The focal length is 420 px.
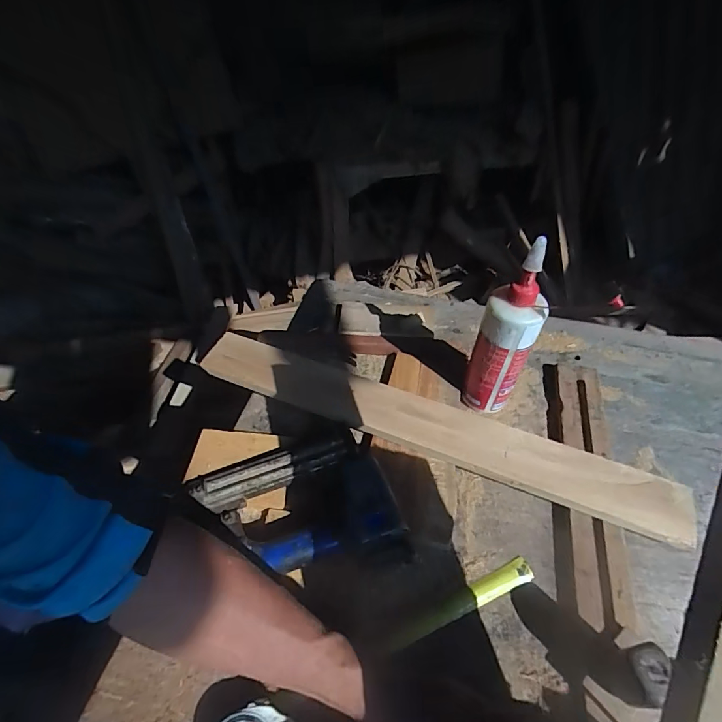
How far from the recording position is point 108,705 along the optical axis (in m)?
0.379

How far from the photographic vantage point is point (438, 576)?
42.5 cm

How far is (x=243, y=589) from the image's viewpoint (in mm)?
320

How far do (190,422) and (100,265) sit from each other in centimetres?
81.4

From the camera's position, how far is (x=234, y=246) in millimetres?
1680

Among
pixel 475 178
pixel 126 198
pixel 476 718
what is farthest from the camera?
pixel 475 178

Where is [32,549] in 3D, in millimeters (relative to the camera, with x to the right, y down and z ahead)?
(-192, 110, 242)

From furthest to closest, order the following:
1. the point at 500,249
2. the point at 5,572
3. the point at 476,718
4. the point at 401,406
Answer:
the point at 500,249
the point at 401,406
the point at 476,718
the point at 5,572

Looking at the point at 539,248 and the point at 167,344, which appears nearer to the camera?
the point at 539,248

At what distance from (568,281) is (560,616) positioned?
1491 mm

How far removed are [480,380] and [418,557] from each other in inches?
8.73

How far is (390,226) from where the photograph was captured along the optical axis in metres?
1.642

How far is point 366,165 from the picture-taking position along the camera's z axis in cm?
128.9

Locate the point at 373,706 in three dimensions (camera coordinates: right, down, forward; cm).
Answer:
(1.1, 30.9, 37.2)

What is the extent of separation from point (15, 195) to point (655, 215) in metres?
2.345

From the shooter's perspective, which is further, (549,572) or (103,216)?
(103,216)

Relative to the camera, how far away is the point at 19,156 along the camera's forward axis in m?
1.313

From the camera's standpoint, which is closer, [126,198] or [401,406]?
[401,406]

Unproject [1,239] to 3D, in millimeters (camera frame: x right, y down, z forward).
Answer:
(-1279, -433, 1479)

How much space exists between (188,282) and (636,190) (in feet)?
5.746

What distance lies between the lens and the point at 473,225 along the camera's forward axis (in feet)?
5.349

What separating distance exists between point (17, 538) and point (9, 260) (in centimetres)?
173.0

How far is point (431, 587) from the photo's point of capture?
0.423 metres
